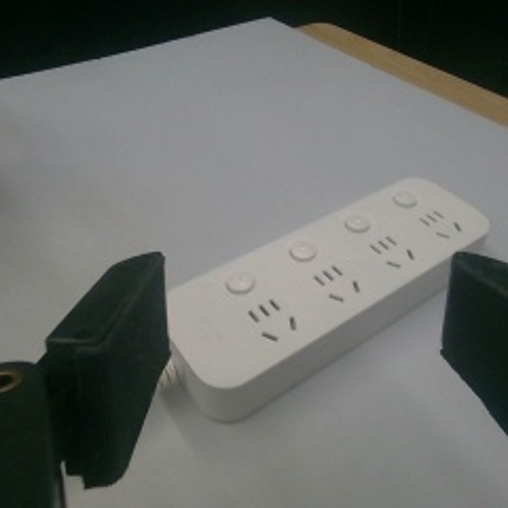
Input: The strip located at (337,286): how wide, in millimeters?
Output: Roughly 73 mm
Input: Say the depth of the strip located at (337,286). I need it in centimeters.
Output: Roughly 24.4 cm
